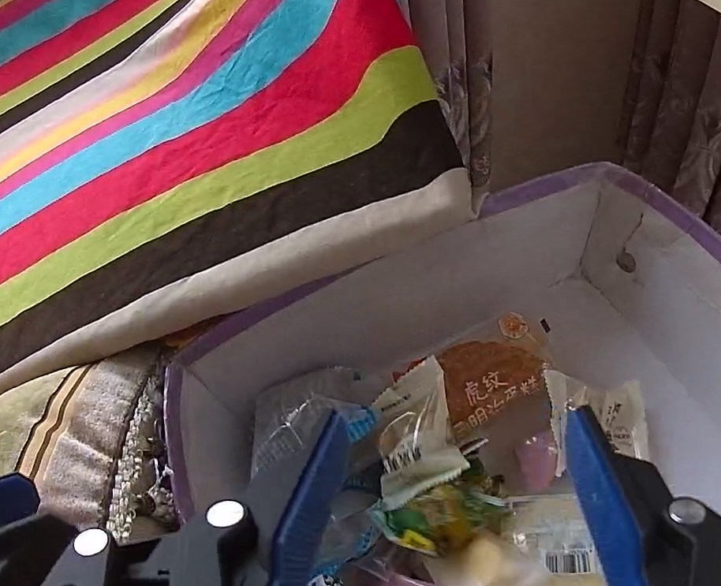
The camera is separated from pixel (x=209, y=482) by twenty-four centimetres.
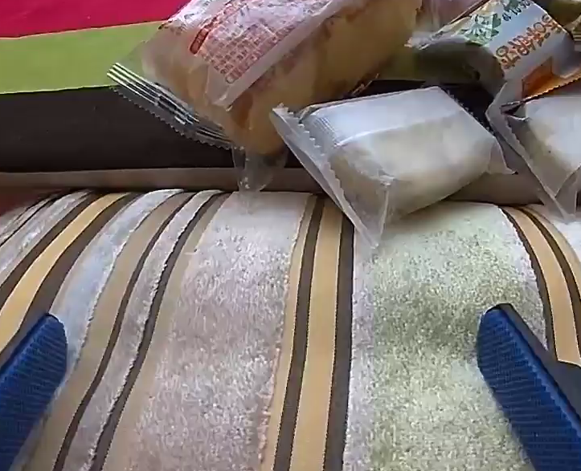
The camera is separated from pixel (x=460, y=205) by fifteen centimetres.
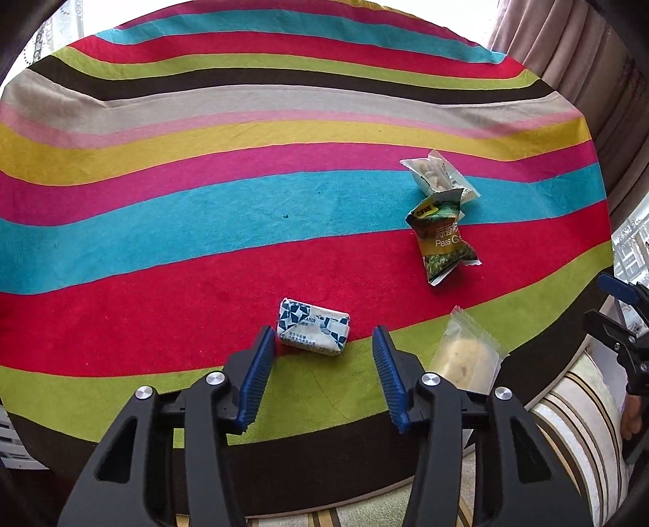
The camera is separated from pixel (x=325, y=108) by twenty-five centimetres.
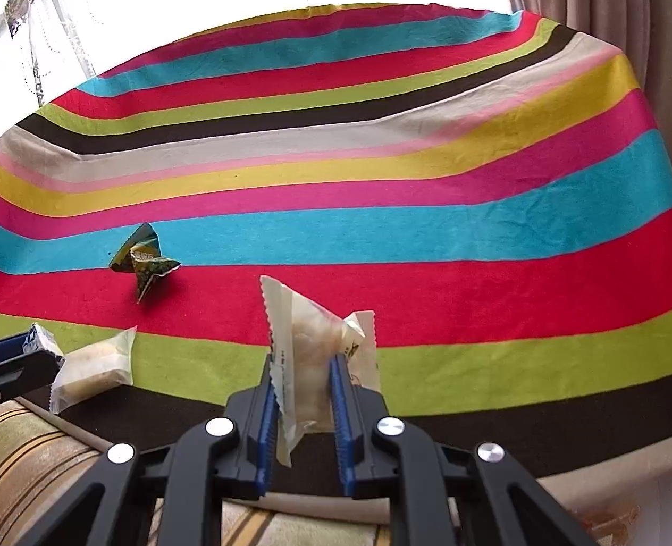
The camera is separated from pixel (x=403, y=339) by nineteen centimetres.
